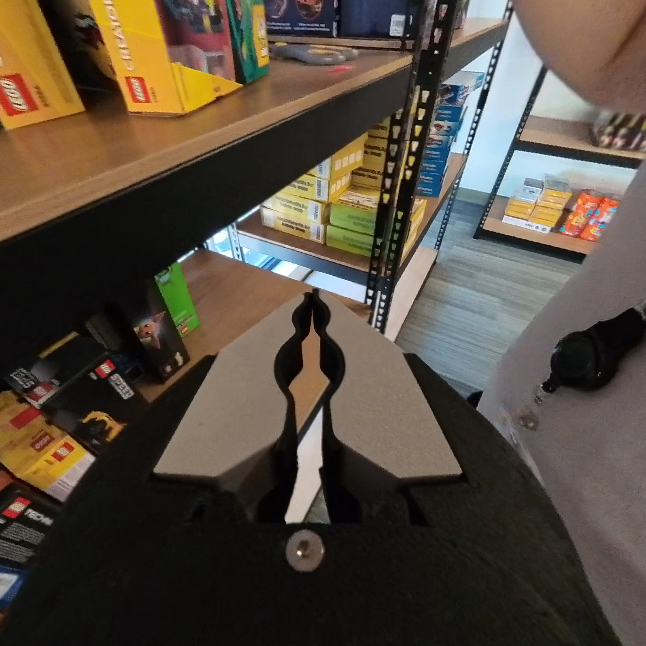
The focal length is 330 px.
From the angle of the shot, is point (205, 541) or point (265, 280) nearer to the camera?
point (205, 541)

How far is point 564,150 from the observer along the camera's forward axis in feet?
6.200

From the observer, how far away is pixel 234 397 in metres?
0.082

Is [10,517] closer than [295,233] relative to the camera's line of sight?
Yes

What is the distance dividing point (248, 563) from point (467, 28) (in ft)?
4.238

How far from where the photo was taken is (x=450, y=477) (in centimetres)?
6.5

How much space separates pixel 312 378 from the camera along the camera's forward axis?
2.306 feet

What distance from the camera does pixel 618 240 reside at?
0.614ft

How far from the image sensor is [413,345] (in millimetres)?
1668

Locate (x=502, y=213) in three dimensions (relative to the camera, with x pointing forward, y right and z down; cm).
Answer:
(250.0, 135.0, -82.5)

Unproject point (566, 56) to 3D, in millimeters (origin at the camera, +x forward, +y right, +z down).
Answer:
(300, 219, -241)

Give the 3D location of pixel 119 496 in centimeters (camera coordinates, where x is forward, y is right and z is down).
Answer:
(6.0, -3.8, 3.3)

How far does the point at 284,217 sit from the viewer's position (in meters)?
1.097

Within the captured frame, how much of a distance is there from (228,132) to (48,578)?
9.43 inches

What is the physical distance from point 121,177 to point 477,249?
248.6 cm

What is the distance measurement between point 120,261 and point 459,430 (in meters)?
0.184

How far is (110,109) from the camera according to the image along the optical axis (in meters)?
0.250

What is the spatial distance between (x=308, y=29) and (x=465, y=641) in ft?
3.084

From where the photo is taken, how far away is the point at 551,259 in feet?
7.414

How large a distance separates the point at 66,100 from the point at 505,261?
96.48 inches

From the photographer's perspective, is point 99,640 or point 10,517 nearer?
point 99,640

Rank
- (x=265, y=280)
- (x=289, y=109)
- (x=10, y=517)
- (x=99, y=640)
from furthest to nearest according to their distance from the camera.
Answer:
(x=265, y=280)
(x=10, y=517)
(x=289, y=109)
(x=99, y=640)

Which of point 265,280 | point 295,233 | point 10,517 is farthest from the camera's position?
point 295,233
